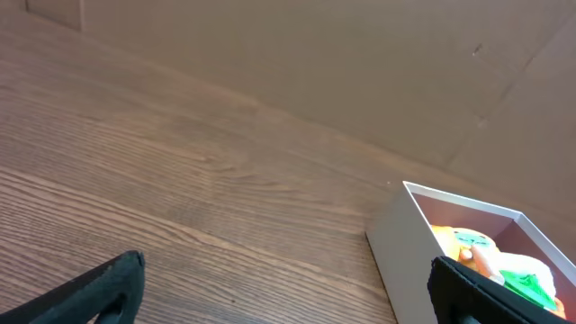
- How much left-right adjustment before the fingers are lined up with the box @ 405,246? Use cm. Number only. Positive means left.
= -12.2
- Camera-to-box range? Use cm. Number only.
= 30.7
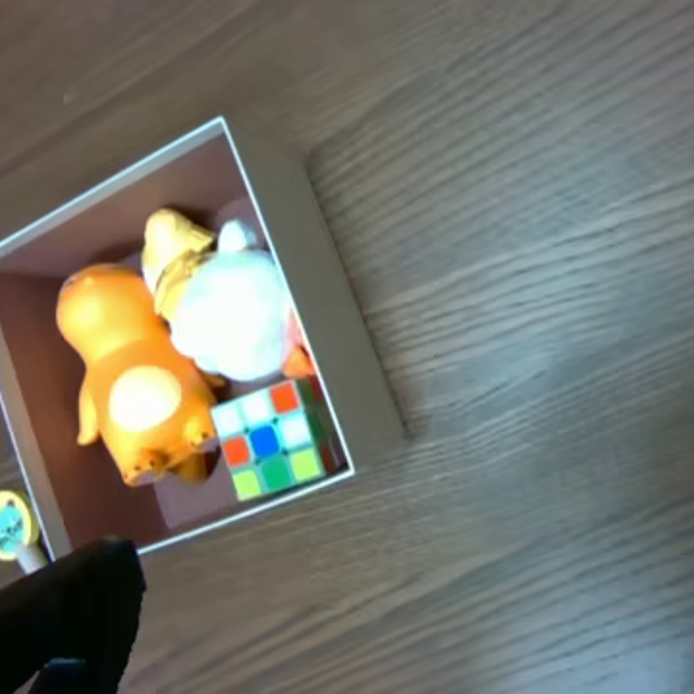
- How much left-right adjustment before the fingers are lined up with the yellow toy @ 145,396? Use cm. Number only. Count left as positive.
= 16.6
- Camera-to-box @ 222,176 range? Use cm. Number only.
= 37.5
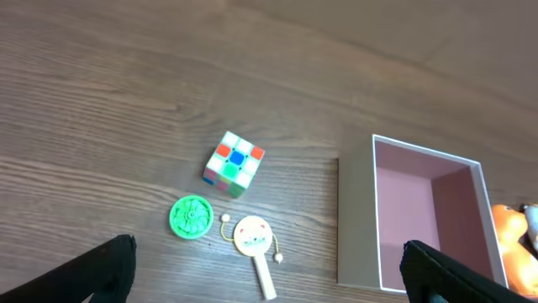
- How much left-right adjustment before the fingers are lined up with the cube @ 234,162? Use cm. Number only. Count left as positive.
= 4.4
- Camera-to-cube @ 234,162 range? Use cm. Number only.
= 33.3
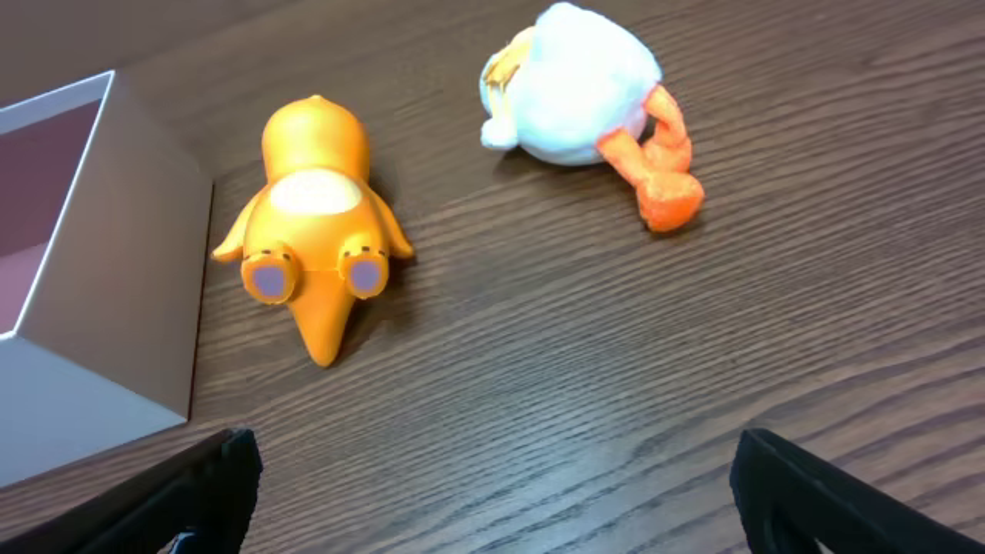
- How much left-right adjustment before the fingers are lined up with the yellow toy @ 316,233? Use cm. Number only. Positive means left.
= 7.7
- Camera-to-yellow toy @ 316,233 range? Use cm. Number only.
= 22.0
